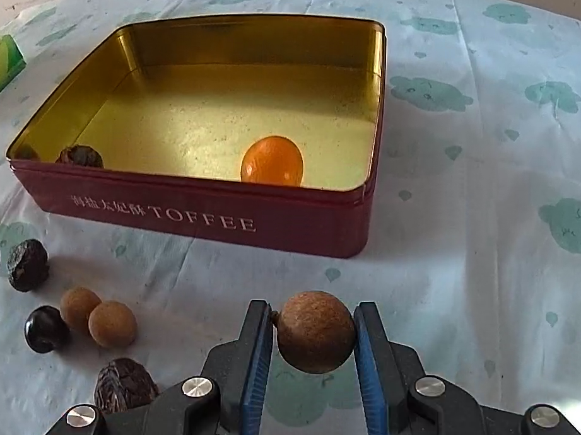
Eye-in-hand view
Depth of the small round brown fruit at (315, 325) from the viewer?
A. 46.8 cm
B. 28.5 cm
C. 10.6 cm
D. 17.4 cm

C

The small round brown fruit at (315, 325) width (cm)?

2.2 cm

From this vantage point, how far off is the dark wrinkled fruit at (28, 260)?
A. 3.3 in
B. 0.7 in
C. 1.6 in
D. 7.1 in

D

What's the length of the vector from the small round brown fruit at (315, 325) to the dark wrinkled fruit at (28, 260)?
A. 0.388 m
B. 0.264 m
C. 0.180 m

C

